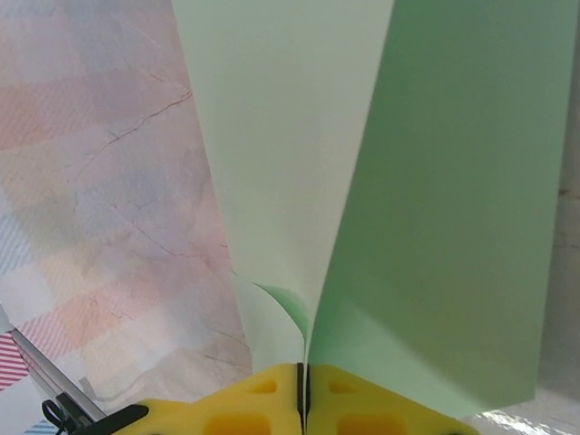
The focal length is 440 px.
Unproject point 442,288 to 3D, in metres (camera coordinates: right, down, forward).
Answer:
(0.032, 0.015, 0.091)

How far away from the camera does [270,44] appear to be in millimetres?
99

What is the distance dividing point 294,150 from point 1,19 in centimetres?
18.9

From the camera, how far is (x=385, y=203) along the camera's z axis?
0.092 m

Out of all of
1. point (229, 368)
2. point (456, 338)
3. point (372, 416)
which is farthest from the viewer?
point (229, 368)

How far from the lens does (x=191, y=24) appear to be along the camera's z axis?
0.116m

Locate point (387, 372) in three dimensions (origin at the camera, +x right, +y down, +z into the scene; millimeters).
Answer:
(25, 40, 111)

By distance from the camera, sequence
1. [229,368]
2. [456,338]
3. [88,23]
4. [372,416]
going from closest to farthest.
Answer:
[372,416] → [456,338] → [88,23] → [229,368]

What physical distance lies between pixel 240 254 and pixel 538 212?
0.090 m

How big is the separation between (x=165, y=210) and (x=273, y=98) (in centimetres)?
8.0

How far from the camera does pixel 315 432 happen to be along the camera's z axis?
6.3 cm

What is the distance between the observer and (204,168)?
0.451 ft

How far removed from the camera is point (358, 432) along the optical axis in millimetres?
68

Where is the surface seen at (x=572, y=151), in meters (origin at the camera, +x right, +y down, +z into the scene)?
(0.044, -0.010, 0.067)

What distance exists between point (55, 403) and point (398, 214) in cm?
55.8

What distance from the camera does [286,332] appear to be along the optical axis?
140 millimetres

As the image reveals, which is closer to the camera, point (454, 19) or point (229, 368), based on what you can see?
point (454, 19)

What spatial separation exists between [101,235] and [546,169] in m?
0.211

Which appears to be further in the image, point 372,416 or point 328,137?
point 328,137

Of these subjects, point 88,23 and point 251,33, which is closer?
point 251,33

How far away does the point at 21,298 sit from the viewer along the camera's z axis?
48.0 centimetres

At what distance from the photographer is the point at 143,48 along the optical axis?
13.6 centimetres

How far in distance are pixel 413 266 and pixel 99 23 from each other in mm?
131
